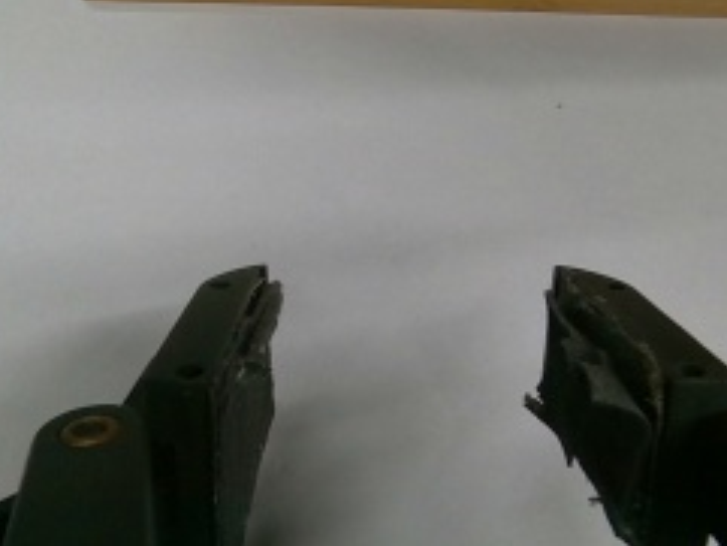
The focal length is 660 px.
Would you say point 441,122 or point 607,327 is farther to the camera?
point 441,122

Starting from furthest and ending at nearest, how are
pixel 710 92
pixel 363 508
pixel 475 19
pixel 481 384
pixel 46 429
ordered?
pixel 710 92, pixel 475 19, pixel 481 384, pixel 363 508, pixel 46 429

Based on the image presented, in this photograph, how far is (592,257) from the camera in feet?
0.56

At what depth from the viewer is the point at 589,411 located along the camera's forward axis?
3.35 inches

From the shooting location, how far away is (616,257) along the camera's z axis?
174mm

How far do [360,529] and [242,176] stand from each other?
8.1cm

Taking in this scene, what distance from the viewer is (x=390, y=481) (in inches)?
4.94

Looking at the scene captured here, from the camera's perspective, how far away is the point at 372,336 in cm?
14.0

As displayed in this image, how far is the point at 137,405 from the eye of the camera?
2.85 inches

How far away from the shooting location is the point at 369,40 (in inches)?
7.42

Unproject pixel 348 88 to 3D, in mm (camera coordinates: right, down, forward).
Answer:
(-4, -49, 176)

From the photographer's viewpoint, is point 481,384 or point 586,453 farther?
point 481,384

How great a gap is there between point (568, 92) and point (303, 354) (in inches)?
4.99

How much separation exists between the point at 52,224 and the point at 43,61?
4.5 centimetres

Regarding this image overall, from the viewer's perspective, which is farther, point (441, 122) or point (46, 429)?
point (441, 122)

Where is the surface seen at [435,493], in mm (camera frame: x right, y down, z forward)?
(14, 43, 127)

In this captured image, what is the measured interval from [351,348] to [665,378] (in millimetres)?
74

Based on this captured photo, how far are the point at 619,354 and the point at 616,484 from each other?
0.02 m

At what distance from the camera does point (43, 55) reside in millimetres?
152

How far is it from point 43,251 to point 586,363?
0.337 feet

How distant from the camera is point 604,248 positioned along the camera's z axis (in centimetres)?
17.5

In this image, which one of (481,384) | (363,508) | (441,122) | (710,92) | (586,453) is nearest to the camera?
(586,453)

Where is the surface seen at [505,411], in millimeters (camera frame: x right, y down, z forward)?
(31, 30, 141)
